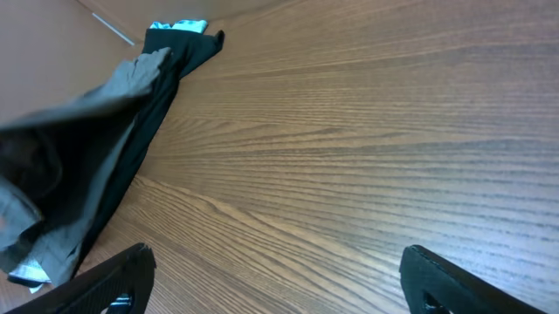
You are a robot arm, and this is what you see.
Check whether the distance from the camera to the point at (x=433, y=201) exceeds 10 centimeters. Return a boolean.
True
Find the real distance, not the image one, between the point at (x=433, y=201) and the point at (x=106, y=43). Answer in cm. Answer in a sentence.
Taking depth into account, the point at (x=433, y=201) and the point at (x=106, y=43) are 99.0 centimeters apart.
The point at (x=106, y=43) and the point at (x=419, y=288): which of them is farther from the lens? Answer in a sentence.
Comparing the point at (x=106, y=43) with the point at (x=419, y=288), the object at greater depth is the point at (x=106, y=43).
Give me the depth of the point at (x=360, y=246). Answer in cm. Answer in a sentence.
From the lens, the point at (x=360, y=246) is about 25.5 centimeters away.
